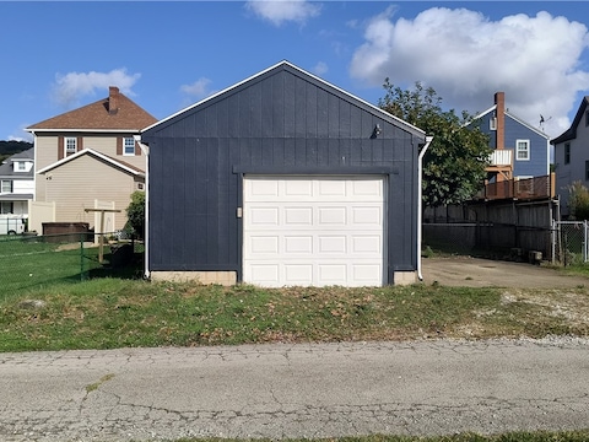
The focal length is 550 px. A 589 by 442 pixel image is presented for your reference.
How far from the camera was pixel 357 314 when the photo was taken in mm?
8755

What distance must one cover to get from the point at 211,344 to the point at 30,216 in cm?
2328

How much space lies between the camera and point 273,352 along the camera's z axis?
701cm

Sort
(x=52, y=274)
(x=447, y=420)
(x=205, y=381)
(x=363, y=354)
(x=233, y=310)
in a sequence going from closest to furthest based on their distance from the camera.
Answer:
(x=447, y=420), (x=205, y=381), (x=363, y=354), (x=233, y=310), (x=52, y=274)

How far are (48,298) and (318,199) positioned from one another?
5426 mm

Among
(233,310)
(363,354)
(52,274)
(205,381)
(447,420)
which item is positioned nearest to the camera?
(447,420)

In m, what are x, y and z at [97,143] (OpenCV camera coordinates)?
(-12.54, -4.96, 34.82)

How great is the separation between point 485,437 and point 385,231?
23.7 feet

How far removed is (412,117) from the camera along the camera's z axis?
21.9 m

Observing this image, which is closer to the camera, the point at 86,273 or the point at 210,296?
the point at 210,296

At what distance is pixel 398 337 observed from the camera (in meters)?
7.80

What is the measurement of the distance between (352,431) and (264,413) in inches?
33.8

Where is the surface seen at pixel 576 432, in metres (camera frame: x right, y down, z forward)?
(2.25, 1.69, 4.38)

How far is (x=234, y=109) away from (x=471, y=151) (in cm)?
1222

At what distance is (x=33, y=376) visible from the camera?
6.01m

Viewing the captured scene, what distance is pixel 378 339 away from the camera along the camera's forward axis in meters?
7.71

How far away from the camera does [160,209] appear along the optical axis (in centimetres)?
1125

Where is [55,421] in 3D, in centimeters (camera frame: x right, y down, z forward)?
(-206, 173, 471)

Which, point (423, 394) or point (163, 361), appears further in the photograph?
point (163, 361)

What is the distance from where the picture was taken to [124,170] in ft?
91.9

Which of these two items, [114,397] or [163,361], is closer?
[114,397]

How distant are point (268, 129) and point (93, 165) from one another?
1957 cm

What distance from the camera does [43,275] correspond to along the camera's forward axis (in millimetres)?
13075
